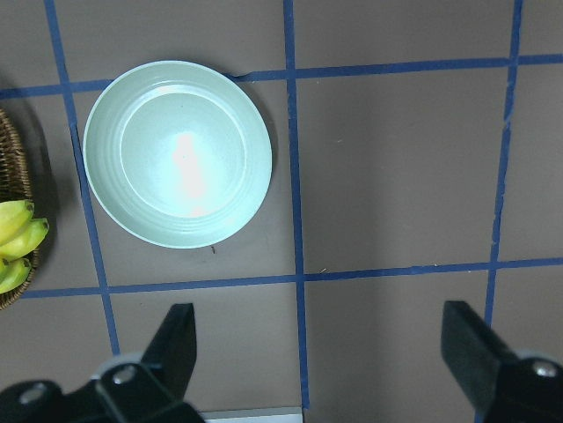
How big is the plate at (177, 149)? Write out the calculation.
Actual size ≈ 19.7 cm
Edges: (177, 61), (177, 248)
Apparent size = 248 - 61 = 187 px
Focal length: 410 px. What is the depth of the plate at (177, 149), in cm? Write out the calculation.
Distance from the camera = focal length * actual size / apparent size = 410 * 19.7 / 187 = 43.2 cm
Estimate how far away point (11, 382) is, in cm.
53.3
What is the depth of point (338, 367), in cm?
54.0
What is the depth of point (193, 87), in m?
0.425
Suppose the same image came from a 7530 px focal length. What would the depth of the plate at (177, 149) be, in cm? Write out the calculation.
Distance from the camera = focal length * actual size / apparent size = 7530 * 19.7 / 187 = 793.3 cm
